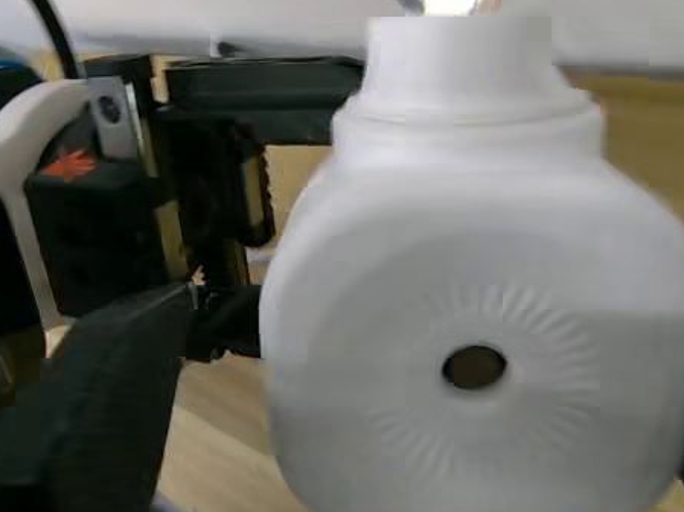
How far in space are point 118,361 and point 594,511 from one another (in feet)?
0.218

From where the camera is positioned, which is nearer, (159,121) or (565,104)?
(565,104)

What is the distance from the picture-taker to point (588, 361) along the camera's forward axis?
0.241ft

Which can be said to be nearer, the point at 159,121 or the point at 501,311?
the point at 501,311

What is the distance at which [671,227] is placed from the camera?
0.235 feet

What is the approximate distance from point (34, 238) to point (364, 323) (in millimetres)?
85

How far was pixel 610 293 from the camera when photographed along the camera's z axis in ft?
0.230

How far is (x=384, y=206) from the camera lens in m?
0.069

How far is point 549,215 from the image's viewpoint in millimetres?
68

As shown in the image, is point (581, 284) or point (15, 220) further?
point (15, 220)

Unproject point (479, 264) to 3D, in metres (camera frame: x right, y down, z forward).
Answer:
(0.016, 0.001, 0.071)

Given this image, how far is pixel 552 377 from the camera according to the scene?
0.247 ft

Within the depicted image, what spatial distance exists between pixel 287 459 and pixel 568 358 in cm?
4.2

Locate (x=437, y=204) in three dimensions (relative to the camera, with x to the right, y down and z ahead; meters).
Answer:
(0.011, -0.006, 0.068)

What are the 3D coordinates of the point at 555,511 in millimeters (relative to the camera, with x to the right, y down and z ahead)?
(30, 36, 83)

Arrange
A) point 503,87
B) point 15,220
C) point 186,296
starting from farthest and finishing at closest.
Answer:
point 15,220 → point 186,296 → point 503,87

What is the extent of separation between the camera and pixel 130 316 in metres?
0.080

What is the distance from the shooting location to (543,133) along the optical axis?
2.74 inches

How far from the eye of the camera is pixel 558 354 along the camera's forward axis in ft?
0.243

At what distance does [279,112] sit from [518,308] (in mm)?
72

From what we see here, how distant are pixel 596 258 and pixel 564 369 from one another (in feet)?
0.050

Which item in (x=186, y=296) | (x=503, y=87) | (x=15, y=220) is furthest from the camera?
(x=15, y=220)
